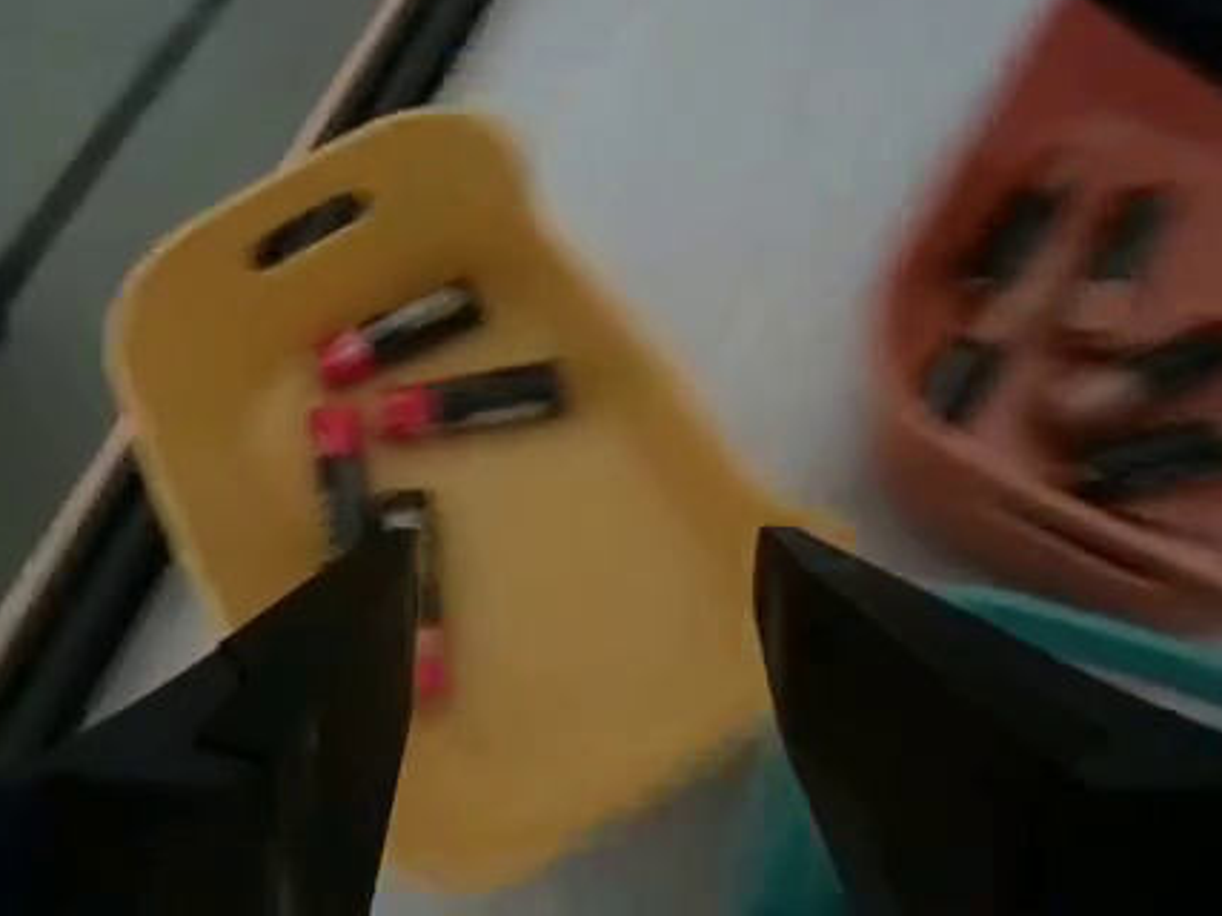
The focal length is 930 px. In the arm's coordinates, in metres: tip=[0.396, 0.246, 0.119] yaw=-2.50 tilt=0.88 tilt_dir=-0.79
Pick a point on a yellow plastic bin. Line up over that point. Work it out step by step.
Yellow plastic bin: at (218, 376)
Spot straight below the gripper: (628, 740)
Error right in the image ≈ -0.093 m
Error up in the image ≈ 0.084 m
Image right, in the arm's axes = (cos(yaw), sin(yaw)) = (cos(-2.50), sin(-2.50)) = (-0.801, -0.598)
Image up, in the arm's axes = (-sin(yaw), cos(yaw)) = (0.598, -0.801)
Move = error right × image right + error up × image up = -0.093 × (-0.801, -0.598) + 0.084 × (0.598, -0.801) = (0.125, -0.012) m
New position = tip + move = (0.396, 0.246) + (0.125, -0.012) = (0.521, 0.234) m
Length of the move = √(0.125² + (-0.012)²) = 0.126 m
Lined up before the move (within 0.02 m)? 0.126 ≥ 0.02, so no
